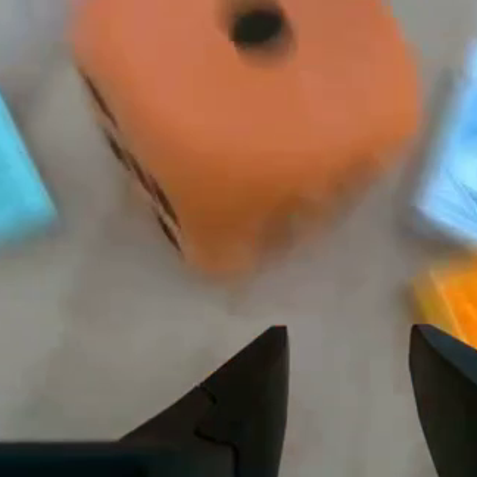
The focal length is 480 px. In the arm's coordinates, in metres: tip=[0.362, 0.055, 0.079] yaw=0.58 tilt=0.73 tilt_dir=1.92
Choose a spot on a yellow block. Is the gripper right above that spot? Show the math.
Yellow block: pixel (470, 304)
Going straight down, the gripper lands at: (289, 377)
Gap right in the picture: about 0.065 m
Gap up in the picture: about 0.026 m
Picture right, in the arm's axes = (cos(yaw), sin(yaw)) = (cos(0.58), sin(0.58)) = (0.836, 0.548)
Picture up, in the arm's axes = (-sin(yaw), cos(yaw)) = (-0.548, 0.836)
Move = gap right * picture right + gap up * picture up = 0.065 * (0.836, 0.548) + 0.026 * (-0.548, 0.836) = (0.040, 0.057) m
Goal = tip + move = (0.362, 0.055) + (0.040, 0.057) = (0.402, 0.112) m
Length of the move = sqrt(0.040^2 + 0.057^2) = 0.070 m
Lined up (within 0.02 m)? 0.070 >= 0.02, so no
